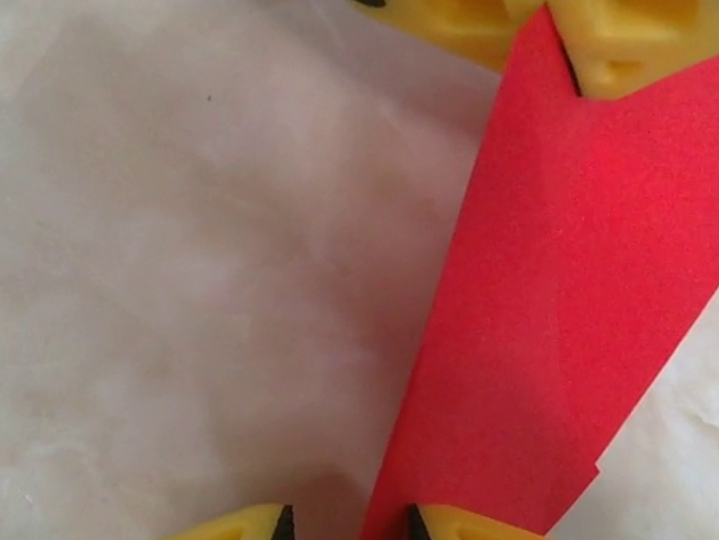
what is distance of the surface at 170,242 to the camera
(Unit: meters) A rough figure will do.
0.11m
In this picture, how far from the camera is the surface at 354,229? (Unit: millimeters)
129mm
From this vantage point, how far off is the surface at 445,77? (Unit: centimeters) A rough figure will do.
15cm
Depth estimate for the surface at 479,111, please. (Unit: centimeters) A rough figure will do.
15cm
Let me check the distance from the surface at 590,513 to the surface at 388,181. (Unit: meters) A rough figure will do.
0.08m
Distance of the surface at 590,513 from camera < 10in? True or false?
true
